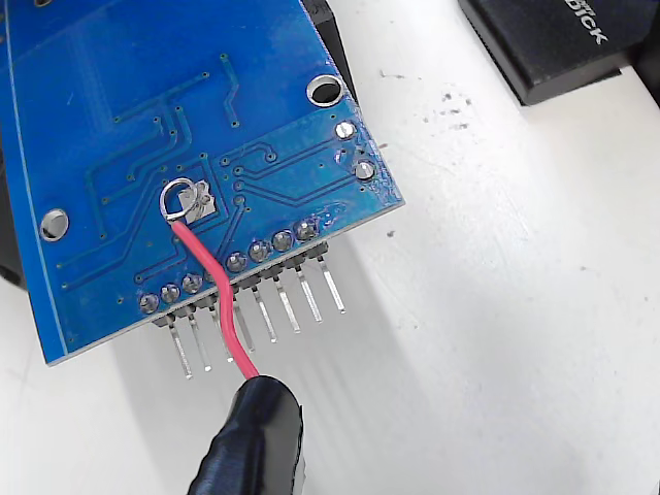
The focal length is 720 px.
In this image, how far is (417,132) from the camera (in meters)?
0.222

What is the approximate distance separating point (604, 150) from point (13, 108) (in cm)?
17.8

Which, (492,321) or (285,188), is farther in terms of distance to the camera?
(492,321)

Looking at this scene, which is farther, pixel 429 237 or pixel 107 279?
pixel 429 237

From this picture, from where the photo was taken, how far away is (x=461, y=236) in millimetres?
210

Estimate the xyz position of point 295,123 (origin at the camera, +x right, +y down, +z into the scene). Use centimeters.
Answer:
(-1.1, -2.7, 15.0)

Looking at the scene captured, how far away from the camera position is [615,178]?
0.685 ft

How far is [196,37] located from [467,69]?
10.0cm

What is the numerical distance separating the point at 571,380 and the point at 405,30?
0.422ft

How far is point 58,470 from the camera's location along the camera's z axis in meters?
0.206

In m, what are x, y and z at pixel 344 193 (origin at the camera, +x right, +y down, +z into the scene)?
(-0.001, -0.011, 0.143)

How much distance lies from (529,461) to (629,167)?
97 millimetres

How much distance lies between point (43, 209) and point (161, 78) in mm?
43

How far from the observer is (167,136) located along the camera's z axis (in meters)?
0.155

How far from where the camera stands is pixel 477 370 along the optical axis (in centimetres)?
19.8

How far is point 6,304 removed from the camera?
0.228 meters

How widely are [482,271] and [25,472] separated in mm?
165

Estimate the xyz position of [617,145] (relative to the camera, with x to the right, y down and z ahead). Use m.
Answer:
(0.086, -0.034, 0.212)

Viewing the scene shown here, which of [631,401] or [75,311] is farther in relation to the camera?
[631,401]

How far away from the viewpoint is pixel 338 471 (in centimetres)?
19.5

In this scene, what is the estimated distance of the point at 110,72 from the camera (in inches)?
6.51
